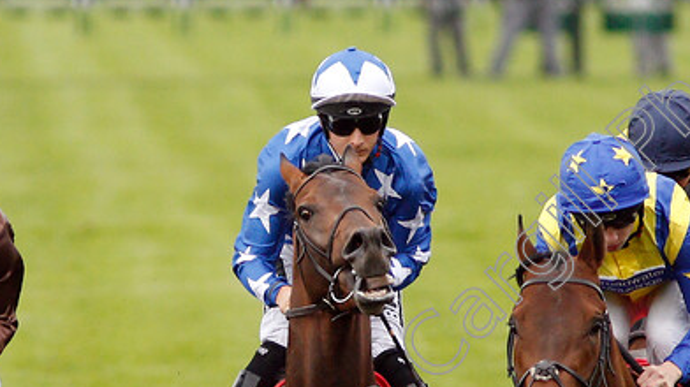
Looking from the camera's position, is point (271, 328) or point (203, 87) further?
point (203, 87)

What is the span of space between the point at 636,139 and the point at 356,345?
2.35 metres

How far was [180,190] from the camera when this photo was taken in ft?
112

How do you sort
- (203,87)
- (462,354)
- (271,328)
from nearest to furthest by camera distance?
(271,328) < (462,354) < (203,87)

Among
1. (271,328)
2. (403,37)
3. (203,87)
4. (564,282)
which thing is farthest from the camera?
(403,37)

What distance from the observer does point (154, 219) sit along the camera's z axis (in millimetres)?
31974

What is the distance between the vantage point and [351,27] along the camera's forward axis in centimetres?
6125

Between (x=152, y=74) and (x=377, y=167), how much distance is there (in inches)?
1460

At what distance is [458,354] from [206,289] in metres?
4.16

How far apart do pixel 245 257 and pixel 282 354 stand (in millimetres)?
326

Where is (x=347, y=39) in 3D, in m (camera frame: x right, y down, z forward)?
(0.03, -2.04, 57.00)

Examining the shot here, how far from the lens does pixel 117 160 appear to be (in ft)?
121

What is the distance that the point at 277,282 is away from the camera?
12485 millimetres

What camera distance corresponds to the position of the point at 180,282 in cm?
2778

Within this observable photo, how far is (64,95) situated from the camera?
1800 inches

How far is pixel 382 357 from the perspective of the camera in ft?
42.7

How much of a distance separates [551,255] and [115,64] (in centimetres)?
4172

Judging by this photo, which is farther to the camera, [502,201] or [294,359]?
[502,201]

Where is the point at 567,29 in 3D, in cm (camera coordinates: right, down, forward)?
(260, -192, 5038)

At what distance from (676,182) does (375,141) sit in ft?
5.80

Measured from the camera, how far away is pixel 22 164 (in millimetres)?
35716

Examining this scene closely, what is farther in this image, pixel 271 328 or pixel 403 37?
pixel 403 37

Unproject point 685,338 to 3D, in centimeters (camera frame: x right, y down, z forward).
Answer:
(99, 42, 1249)
